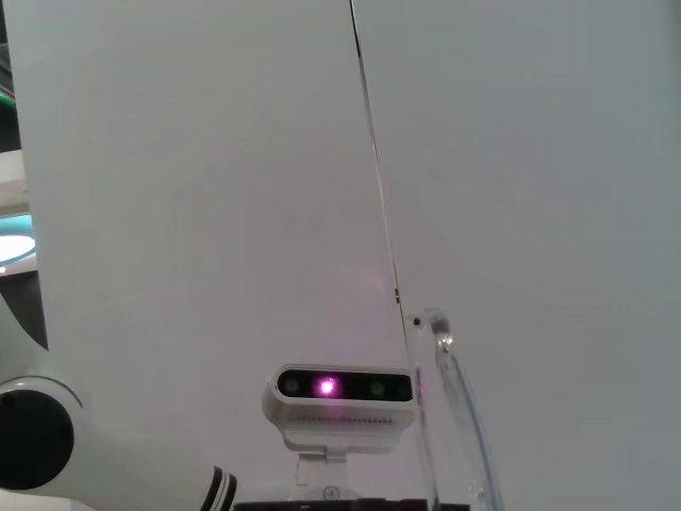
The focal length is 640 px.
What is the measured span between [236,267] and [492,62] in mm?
351

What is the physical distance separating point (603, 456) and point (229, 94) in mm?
561

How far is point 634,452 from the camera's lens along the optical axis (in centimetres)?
70.6

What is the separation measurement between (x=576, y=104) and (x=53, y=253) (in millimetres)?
580

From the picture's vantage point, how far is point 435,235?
27.48 inches

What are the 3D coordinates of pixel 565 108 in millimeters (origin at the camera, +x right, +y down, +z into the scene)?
(233, -159, 694)

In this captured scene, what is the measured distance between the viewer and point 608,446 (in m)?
0.705

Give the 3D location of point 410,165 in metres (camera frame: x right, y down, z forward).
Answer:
(0.067, -0.099, 0.694)

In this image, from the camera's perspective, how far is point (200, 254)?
695mm

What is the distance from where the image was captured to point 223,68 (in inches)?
27.06

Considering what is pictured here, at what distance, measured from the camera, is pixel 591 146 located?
2.284 feet

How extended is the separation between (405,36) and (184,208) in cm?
29.8

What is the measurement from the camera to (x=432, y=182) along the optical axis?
696 millimetres

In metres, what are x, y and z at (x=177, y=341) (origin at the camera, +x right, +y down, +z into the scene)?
(-0.184, 0.091, 0.696)

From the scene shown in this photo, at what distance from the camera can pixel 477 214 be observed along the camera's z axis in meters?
0.698

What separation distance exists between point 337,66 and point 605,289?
37.5 cm

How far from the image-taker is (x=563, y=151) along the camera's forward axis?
696 millimetres

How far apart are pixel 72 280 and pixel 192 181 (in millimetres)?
166
